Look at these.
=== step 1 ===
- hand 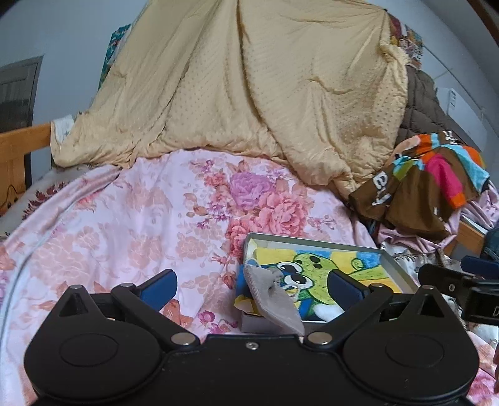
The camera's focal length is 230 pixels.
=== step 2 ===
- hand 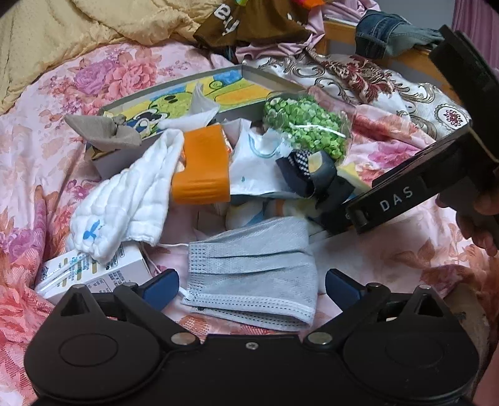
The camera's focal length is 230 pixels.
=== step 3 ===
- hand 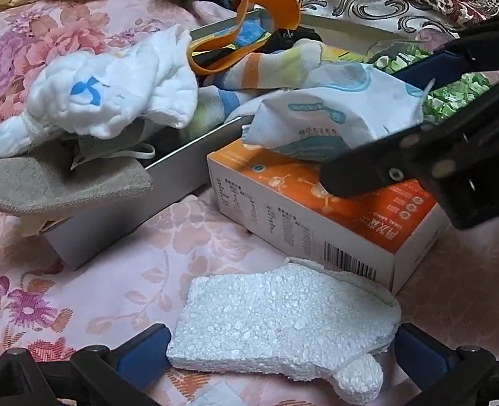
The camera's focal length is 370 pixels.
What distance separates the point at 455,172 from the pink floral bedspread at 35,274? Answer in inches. ~8.6 in
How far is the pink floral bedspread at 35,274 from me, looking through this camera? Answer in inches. ~7.5 in
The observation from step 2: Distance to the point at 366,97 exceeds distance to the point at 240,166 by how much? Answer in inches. ~7.1 in
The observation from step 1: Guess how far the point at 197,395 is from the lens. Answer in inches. ~1.5 in
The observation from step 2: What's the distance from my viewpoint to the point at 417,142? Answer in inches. ~11.5 in
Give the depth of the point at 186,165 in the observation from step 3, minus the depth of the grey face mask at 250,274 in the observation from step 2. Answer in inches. 3.0 in
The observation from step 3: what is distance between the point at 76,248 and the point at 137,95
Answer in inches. ~3.7 in
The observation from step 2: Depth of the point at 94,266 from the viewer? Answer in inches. ~5.8 in
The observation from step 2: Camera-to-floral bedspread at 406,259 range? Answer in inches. ~7.6 in
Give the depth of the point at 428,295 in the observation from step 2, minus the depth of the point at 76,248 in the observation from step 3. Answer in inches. -4.8 in
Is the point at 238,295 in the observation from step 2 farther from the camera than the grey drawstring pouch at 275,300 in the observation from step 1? nope
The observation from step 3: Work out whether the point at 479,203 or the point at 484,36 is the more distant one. the point at 484,36
